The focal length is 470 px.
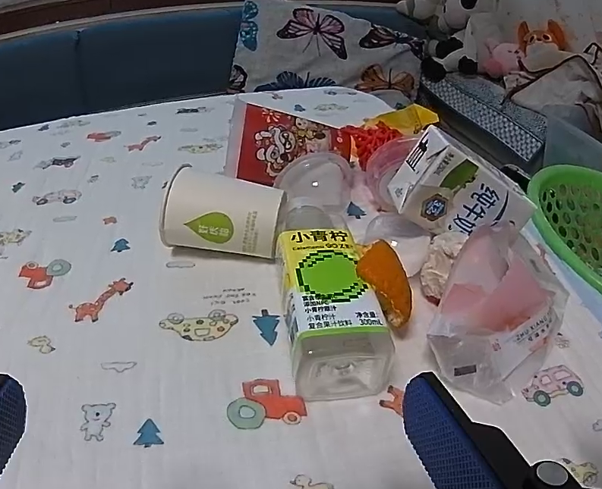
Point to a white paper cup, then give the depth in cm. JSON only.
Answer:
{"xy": [218, 223], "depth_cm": 33.0}

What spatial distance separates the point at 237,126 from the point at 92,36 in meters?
1.079

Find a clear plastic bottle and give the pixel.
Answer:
[329,315]

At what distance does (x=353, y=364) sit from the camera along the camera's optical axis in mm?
251

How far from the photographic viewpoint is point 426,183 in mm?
322

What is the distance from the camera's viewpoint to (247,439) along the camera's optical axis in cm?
23.6

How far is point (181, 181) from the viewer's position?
333mm

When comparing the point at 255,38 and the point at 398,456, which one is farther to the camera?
the point at 255,38

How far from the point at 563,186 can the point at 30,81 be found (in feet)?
4.495

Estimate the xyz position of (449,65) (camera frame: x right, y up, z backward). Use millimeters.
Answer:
(491, 559, -1366)

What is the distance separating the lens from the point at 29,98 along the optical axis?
1190 mm

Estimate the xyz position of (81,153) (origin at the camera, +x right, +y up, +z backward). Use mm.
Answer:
(-262, 113, -515)

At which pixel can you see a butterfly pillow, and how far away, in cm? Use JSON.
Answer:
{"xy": [317, 50], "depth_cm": 128.4}

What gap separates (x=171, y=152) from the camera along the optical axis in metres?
0.522

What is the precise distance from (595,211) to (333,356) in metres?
0.494

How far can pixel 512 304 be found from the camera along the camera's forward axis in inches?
10.80

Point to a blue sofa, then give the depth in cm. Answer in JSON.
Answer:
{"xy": [74, 79], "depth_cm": 121.6}

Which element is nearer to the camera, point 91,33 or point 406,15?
point 91,33

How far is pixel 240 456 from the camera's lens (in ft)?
0.745

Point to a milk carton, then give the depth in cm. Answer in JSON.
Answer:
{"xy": [458, 193], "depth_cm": 33.0}

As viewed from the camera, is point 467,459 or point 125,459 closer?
point 467,459

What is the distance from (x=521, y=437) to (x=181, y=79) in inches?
52.04
